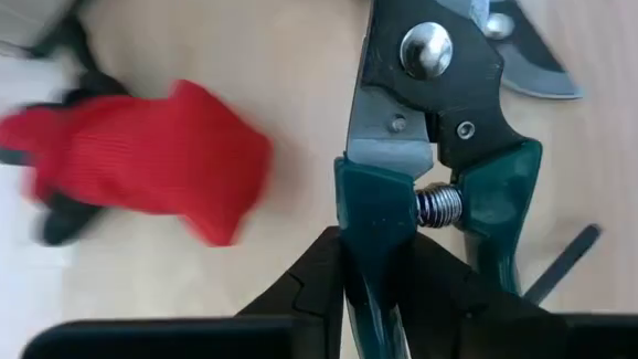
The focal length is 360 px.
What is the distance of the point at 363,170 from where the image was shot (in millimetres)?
87

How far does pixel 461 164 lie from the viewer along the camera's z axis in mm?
91

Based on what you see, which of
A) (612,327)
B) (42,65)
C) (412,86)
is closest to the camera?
(612,327)

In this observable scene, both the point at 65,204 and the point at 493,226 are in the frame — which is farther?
the point at 65,204

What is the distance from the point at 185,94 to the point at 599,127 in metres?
0.189

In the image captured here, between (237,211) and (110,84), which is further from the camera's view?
(110,84)

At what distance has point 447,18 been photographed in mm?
79

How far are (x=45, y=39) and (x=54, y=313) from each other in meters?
0.179

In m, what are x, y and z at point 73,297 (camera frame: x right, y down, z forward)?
(-0.160, 0.077, 0.236)

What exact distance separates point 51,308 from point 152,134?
6.96 inches

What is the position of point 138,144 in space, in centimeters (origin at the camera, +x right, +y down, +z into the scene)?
(-7.4, -1.5, 14.8)

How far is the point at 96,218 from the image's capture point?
22.7cm

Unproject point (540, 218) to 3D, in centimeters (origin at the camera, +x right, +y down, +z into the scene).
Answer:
(10.7, 1.9, 17.0)

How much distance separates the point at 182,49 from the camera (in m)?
0.210

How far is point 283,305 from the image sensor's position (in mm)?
62

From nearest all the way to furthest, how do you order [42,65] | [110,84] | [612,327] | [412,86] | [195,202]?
[612,327] → [412,86] → [195,202] → [110,84] → [42,65]

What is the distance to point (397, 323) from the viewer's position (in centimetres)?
9.7

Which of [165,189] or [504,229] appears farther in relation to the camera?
[165,189]

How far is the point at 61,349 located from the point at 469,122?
87mm

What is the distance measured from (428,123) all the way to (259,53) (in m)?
0.138

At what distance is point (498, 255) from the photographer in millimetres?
97

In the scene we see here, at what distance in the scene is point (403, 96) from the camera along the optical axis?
0.277 feet

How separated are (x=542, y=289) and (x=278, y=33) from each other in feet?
0.622
